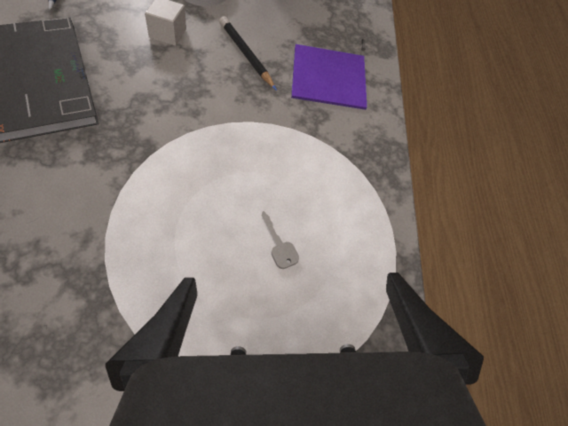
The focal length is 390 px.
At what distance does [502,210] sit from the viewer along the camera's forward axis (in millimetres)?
1524

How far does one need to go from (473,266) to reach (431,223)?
207 mm

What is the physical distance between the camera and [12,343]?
0.26 metres

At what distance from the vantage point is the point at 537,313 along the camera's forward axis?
1.33 meters

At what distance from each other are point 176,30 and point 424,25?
200.1 cm

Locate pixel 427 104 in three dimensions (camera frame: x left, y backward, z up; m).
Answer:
(-0.647, -1.751, 0.491)

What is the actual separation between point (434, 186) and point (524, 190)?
40.1 centimetres

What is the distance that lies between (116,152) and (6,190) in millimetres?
90

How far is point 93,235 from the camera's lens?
308 millimetres

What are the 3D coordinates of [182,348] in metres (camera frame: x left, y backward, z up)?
(0.070, -0.266, -0.093)

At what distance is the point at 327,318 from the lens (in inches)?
11.58

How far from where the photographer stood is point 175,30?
40.8 centimetres

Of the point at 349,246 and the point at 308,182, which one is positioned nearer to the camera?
the point at 349,246

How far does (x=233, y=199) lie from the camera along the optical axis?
33.8 centimetres

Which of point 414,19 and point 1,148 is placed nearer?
point 1,148

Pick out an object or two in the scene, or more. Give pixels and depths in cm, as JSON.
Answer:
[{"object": "cube", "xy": [166, 21], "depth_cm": 39.8}, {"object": "pencil", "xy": [246, 51], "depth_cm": 42.2}, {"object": "tile", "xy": [329, 77], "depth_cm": 43.0}, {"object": "plate", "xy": [232, 245], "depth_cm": 31.7}, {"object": "key", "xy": [280, 248], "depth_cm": 31.9}]

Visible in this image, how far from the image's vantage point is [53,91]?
1.161ft
